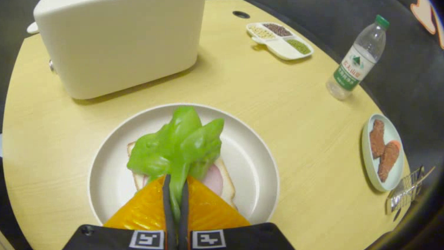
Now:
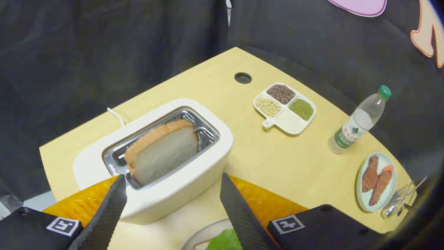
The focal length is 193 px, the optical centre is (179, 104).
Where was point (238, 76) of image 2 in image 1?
[236, 13]
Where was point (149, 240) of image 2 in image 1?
[80, 130]
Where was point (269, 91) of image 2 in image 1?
[265, 24]
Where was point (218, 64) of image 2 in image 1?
[219, 3]
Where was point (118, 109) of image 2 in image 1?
hidden
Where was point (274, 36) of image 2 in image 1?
out of view
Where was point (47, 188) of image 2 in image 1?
hidden
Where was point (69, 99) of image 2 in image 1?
hidden
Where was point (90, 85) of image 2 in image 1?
hidden
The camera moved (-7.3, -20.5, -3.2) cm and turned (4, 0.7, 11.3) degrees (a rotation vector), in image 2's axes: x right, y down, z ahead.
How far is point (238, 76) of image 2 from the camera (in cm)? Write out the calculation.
Same point in image 1: (236, 13)
Lens distortion: too large to triangulate
Depth: about 56.9 cm
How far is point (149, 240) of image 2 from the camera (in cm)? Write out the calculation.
Same point in image 1: (80, 130)
Lens distortion: too large to triangulate
Depth: about 26.3 cm
